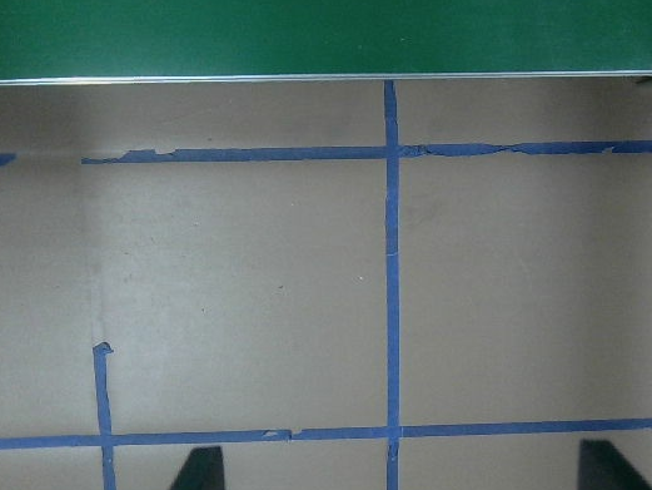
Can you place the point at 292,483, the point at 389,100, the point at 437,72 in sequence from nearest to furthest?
1. the point at 437,72
2. the point at 389,100
3. the point at 292,483

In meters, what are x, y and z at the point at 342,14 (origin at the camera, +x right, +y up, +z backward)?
(0.011, 0.154, -0.387)

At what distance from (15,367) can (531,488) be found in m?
0.46

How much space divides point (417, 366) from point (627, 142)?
256mm

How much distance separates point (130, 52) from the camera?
1.286 feet

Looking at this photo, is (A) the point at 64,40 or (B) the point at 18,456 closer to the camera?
(A) the point at 64,40

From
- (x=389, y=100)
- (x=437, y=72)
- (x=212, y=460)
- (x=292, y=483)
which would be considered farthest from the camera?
(x=292, y=483)

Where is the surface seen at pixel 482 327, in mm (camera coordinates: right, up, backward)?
(133, -70, -488)

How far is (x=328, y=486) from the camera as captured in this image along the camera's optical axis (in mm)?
509

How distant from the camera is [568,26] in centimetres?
38.5

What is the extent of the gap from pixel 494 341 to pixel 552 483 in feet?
0.47

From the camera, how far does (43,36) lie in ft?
1.29

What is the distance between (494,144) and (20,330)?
16.60 inches

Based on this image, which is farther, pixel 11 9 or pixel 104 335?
pixel 104 335

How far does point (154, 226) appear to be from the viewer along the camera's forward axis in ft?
1.58

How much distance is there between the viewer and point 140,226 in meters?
0.48

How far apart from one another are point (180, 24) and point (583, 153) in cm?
32.6

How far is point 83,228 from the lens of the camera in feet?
1.58

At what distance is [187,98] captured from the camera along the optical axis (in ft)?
1.53

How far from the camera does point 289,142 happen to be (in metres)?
0.47

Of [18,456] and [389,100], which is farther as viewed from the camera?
[18,456]

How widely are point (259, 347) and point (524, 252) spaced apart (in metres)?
0.24

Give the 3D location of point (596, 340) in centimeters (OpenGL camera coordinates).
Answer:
(23.3, -8.2, -48.7)
